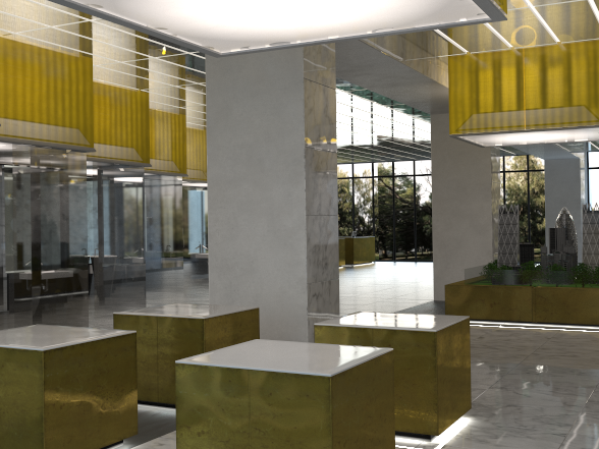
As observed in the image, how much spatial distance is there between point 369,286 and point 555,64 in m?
14.0

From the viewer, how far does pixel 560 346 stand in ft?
54.9

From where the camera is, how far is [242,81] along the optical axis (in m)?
13.3

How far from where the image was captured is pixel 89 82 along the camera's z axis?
18269 mm

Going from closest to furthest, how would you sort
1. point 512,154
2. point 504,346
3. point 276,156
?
point 276,156 → point 504,346 → point 512,154

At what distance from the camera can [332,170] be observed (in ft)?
45.9

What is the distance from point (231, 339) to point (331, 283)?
342 centimetres

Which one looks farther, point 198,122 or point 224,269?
point 198,122

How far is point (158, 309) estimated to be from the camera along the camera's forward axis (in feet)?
36.4

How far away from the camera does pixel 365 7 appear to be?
799 cm

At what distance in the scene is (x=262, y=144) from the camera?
519 inches

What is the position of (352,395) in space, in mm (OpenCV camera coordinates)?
(375, 1291, 6786)

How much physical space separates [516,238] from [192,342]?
1367cm

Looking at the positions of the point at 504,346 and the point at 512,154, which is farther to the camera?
the point at 512,154

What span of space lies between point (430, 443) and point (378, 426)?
207 centimetres

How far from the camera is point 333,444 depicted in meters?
6.38

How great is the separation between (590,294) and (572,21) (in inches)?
225

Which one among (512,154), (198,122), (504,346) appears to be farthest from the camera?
(512,154)

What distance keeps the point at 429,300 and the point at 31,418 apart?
19682mm

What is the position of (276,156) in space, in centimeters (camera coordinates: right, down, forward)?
(-36, -102, 1311)

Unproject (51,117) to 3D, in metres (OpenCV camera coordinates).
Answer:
(-4.98, -2.17, 17.03)

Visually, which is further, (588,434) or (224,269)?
(224,269)

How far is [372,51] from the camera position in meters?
16.4
